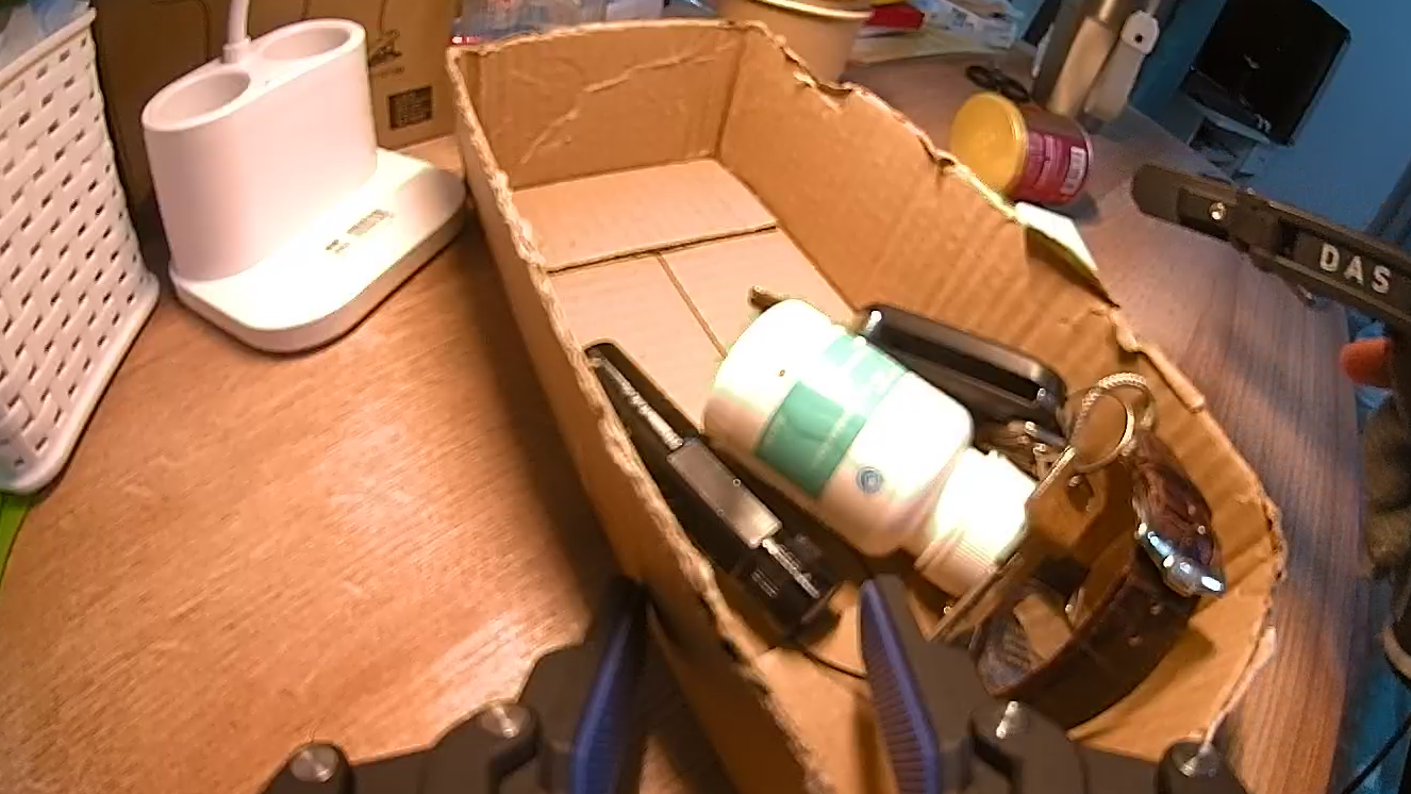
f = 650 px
### how big is the green label at (824, 413) lengthwise
I need it in inches. Return JSON.
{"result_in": 1.4}

### I'm wondering whether the green label at (824, 413) is less wide than 1.6 inches. Return JSON.
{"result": true}

### In terms of depth, which comes first from the camera: the green label at (824, 413) or the brown-strapped wristwatch? Return JSON.
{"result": "brown-strapped wristwatch"}

### depth from camera for the cardboard box at (652, 172)
I need it in inches. Return JSON.
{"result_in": 9.9}

